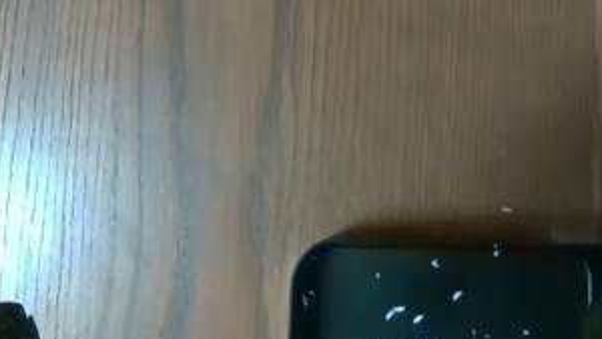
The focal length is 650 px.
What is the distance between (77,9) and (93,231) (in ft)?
0.401

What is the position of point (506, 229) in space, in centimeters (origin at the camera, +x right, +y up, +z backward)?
(11.9, -3.4, -38.1)

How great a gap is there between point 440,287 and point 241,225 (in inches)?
4.59

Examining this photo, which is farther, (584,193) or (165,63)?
(584,193)

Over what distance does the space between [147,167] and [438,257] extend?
6.67 inches

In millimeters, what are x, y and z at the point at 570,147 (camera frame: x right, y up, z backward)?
(160, 13, -386)

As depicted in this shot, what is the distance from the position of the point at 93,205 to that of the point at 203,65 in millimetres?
97

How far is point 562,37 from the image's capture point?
0.385 m

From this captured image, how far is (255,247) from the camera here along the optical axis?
1.196 ft

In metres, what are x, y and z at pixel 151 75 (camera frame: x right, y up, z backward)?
(-0.083, 0.052, -0.358)

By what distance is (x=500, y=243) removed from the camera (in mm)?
380

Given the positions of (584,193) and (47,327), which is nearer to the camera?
(47,327)

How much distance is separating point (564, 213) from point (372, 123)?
126mm

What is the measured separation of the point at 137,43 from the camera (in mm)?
357

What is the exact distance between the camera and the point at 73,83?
1.160 ft

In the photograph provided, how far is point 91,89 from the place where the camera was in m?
0.355

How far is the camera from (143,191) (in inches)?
14.09

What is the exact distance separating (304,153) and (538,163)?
139 millimetres

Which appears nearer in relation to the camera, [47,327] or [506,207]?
[47,327]

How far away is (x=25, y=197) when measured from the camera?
351mm

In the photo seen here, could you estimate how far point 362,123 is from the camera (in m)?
0.371
